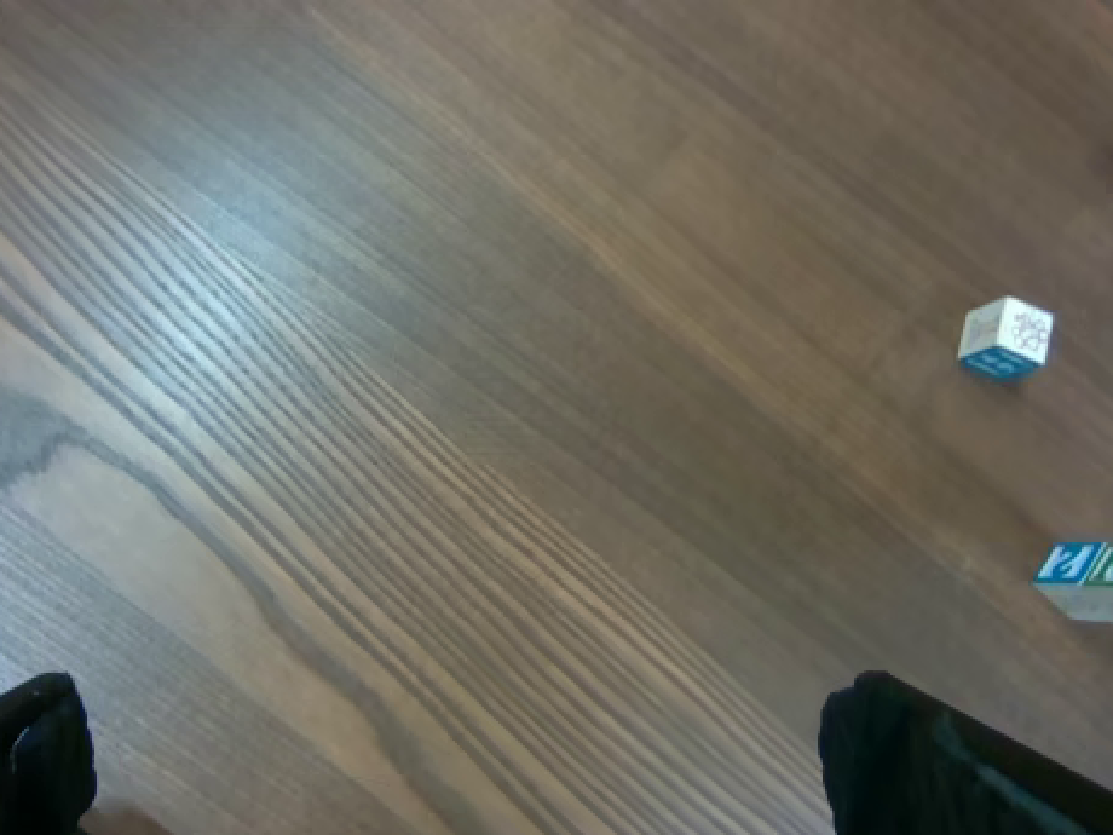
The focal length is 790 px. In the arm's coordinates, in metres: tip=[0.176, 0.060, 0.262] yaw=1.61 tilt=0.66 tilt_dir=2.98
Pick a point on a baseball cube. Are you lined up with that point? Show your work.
Baseball cube: pixel (1007, 330)
Going straight down, the gripper lands at: (374, 617)
Offset right in the image ≈ 0.330 m
Offset up in the image ≈ 0.151 m
Image right, in the arm's axes = (cos(yaw), sin(yaw)) = (cos(1.61), sin(1.61)) = (-0.039, 0.999)
Image up, in the arm's axes = (-sin(yaw), cos(yaw)) = (-0.999, -0.039)
Move = offset right × image right + offset up × image up = 0.330 × (-0.039, 0.999) + 0.151 × (-0.999, -0.039) = (-0.164, 0.324) m
Target = tip + move = (0.176, 0.060) + (-0.164, 0.324) = (0.012, 0.384) m
Length of the move = √((-0.164)² + 0.324²) = 0.363 m
Lined up (within 0.02 m)? 0.363 ≥ 0.02, so no
